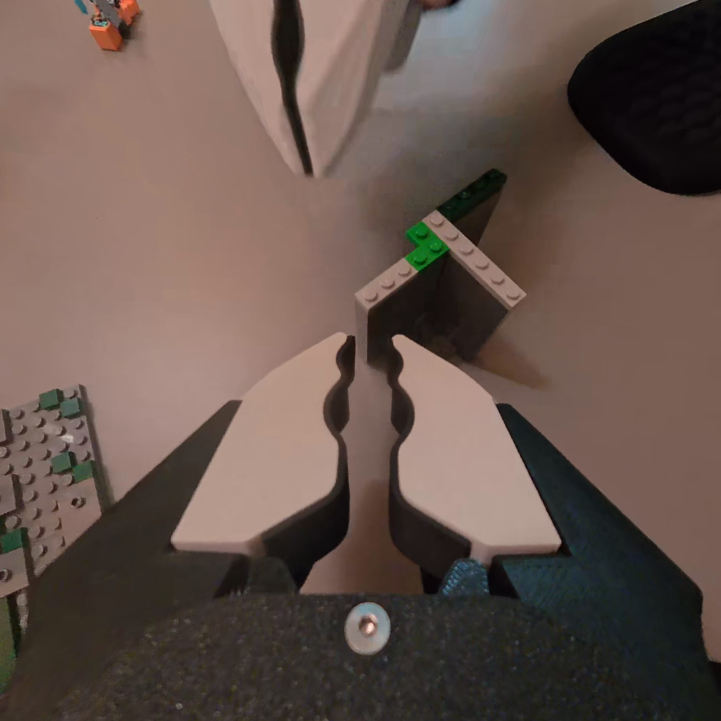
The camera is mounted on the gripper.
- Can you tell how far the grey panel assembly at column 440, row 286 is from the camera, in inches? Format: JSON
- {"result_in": 6.6}
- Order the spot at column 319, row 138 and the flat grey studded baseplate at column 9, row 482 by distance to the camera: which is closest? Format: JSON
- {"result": "spot at column 319, row 138"}
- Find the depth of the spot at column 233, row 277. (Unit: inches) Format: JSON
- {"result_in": 8.4}
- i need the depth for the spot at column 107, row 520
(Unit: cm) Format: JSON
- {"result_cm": 6.6}
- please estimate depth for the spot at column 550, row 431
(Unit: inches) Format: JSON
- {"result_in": 7.2}
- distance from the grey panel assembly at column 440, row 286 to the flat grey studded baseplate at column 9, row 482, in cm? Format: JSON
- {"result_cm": 20.9}
